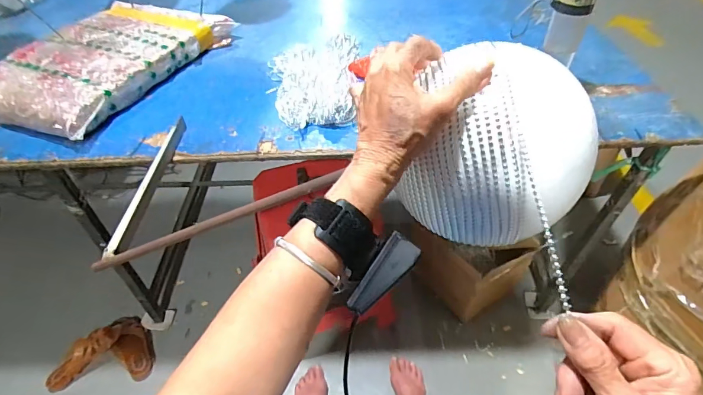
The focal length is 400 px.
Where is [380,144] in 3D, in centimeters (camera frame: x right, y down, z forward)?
(2.2, -4.1, 30.3)

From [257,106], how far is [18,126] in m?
0.458

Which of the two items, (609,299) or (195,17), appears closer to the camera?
(609,299)

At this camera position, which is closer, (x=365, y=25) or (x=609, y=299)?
(x=609, y=299)

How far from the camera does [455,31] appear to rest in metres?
1.092

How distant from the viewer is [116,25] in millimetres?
1011

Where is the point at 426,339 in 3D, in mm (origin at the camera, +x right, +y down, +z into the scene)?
(229, 436, 1210)

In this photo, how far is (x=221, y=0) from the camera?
132.8 cm

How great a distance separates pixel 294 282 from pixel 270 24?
1.073 m

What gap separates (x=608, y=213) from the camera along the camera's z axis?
0.953 metres

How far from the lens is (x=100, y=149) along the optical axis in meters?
0.747

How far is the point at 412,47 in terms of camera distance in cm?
31.8

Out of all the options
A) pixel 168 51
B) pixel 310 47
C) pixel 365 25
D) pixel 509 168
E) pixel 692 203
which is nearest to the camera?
pixel 509 168

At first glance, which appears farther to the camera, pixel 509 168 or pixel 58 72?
pixel 58 72

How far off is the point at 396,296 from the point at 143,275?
30.26 inches

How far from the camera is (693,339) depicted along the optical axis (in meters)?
0.739

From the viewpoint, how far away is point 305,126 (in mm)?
766

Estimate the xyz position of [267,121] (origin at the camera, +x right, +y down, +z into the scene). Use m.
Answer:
(-0.169, -0.152, 0.793)

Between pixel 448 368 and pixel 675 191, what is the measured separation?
733 mm

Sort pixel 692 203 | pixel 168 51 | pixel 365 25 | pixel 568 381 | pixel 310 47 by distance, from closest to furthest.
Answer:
pixel 568 381, pixel 692 203, pixel 168 51, pixel 310 47, pixel 365 25

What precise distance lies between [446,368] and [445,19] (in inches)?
40.47

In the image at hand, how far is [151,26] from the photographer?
1.006 metres

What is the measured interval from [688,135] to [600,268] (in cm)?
61.5
